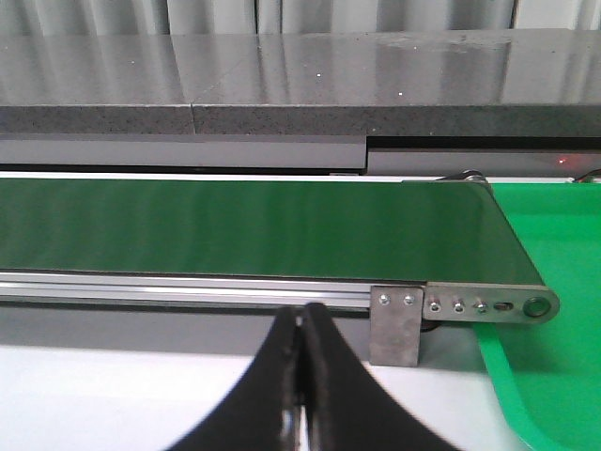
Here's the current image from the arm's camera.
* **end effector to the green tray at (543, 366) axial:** 17 centimetres
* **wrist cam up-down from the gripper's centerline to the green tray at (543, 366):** 14 centimetres down
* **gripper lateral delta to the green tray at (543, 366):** 17 centimetres right
